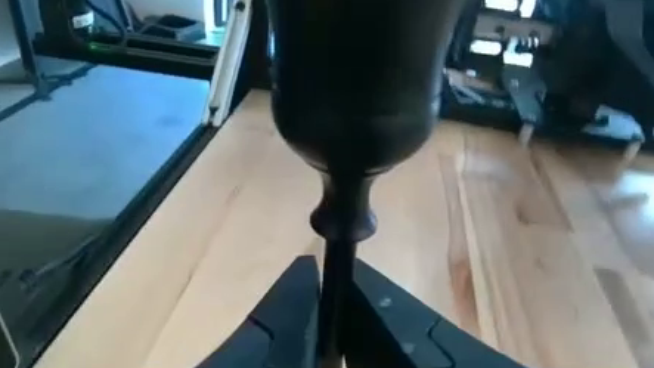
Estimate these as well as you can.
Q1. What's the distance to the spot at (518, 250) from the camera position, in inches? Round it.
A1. 14 in.

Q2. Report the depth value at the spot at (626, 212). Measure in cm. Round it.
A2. That's 43 cm.

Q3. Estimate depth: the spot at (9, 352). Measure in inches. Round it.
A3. It's about 8 in away.

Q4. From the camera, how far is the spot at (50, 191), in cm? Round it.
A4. Close to 157 cm.

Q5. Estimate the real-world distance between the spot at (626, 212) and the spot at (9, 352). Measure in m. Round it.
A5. The distance is about 0.46 m.

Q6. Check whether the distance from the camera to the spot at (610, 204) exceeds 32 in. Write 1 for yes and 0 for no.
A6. 0

